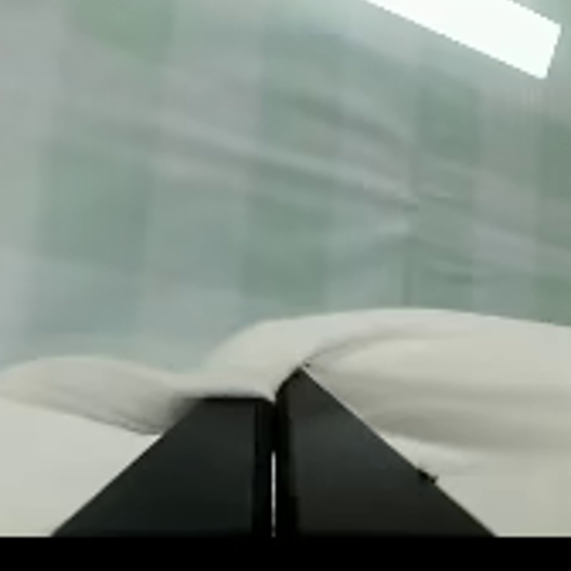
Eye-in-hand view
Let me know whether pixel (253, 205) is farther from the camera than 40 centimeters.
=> no
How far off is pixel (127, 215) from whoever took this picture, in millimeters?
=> about 290 millimeters
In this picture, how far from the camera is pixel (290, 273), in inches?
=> about 12.7 inches
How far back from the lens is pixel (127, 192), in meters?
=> about 0.291 meters
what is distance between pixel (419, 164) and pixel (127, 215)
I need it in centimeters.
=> about 13.9 centimeters
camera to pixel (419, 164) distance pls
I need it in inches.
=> about 14.2 inches
